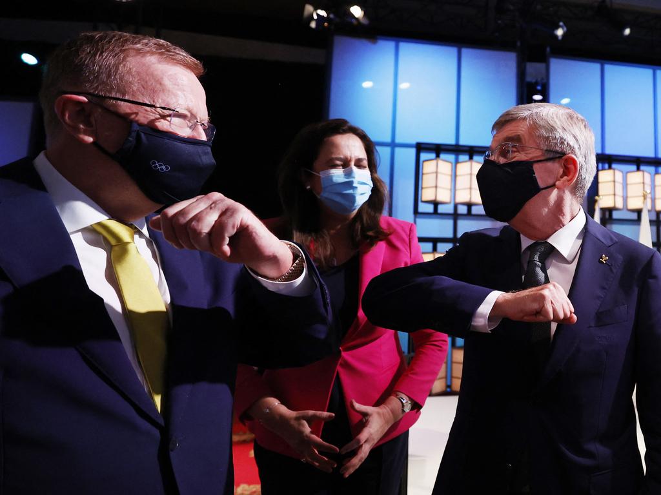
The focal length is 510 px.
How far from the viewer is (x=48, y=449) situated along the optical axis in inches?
27.6

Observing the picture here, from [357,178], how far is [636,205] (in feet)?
17.3

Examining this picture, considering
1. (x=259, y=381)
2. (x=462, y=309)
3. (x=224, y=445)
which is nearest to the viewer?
(x=224, y=445)

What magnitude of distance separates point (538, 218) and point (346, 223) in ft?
2.22

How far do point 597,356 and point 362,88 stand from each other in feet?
15.8

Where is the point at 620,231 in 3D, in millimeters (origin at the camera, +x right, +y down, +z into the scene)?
(3503, -199, 6203)

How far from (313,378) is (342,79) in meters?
4.53

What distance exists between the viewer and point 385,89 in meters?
5.56

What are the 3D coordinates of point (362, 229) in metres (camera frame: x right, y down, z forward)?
(0.11, -0.06, 1.74)

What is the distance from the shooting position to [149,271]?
91 centimetres

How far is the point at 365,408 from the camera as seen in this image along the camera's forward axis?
4.66 ft

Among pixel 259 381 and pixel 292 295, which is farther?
pixel 259 381

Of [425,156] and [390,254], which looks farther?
[425,156]

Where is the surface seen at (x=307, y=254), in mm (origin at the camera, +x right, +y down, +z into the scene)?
(-45, 14, 1002)

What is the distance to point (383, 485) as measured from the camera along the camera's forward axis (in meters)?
1.51

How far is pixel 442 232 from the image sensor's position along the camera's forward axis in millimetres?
5762

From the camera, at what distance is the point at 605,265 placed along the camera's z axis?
121 cm

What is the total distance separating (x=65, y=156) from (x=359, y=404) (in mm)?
967

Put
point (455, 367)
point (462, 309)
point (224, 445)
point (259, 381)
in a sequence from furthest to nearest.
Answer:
1. point (455, 367)
2. point (259, 381)
3. point (462, 309)
4. point (224, 445)

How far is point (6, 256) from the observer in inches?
29.5

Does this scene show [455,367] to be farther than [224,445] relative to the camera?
Yes

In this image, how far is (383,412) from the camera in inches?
57.1

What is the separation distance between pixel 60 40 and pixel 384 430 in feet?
20.3
